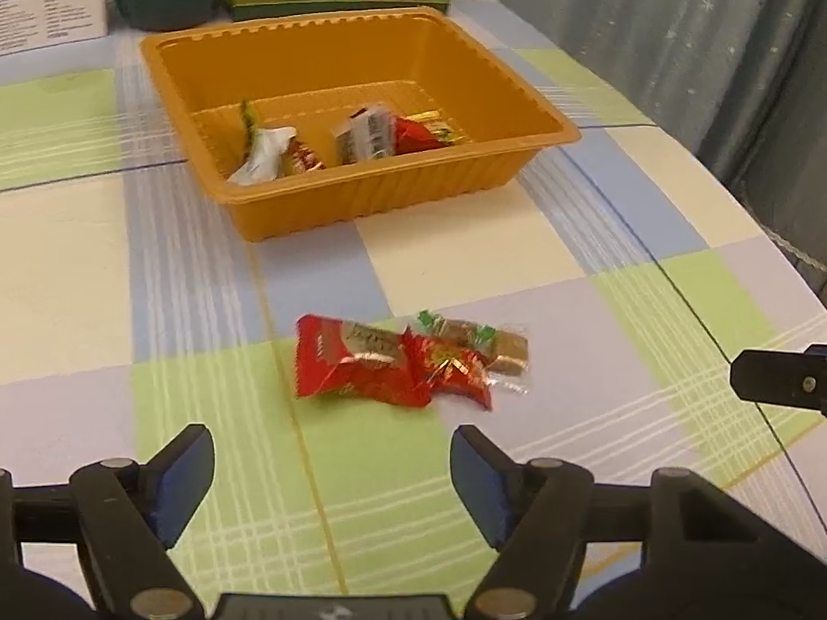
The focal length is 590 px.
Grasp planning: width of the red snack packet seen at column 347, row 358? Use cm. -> 3.4 centimeters
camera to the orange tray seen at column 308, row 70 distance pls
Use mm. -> 474 millimeters
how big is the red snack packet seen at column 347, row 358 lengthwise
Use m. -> 0.056 meters
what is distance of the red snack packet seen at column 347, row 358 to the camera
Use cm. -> 27.2 centimeters
